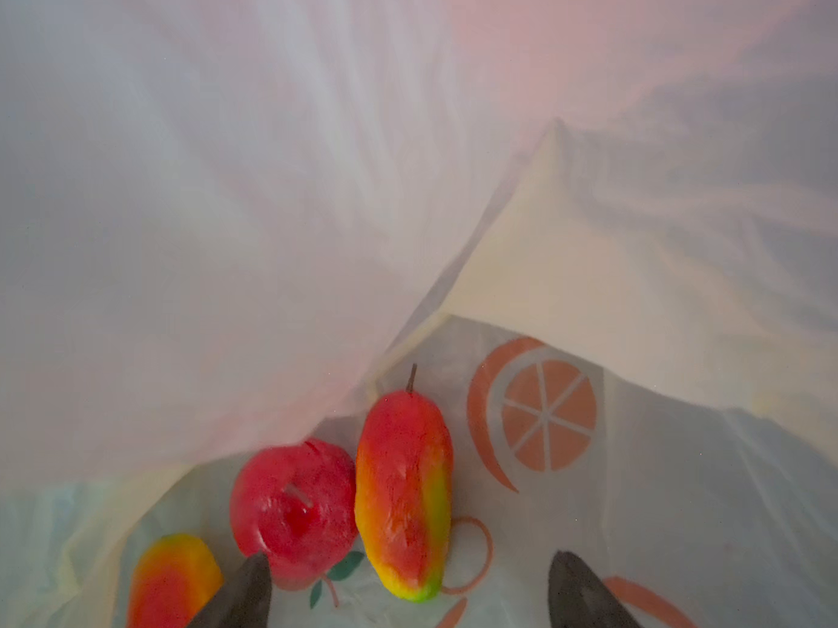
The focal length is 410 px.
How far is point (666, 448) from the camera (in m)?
0.179
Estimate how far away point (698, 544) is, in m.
0.161
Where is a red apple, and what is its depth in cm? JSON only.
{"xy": [293, 513], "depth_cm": 19.5}
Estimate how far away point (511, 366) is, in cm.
22.0
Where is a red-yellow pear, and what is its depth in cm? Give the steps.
Location: (403, 495)
Endpoints: (356, 482), (451, 485)
Size in the image = √((451 - 356)² + (485 - 482)²) = 95 px
Real size ≈ 4.4 cm
Distance = focal length × real size / size in the image = 410 × 4.4 / 95 = 19.0 cm
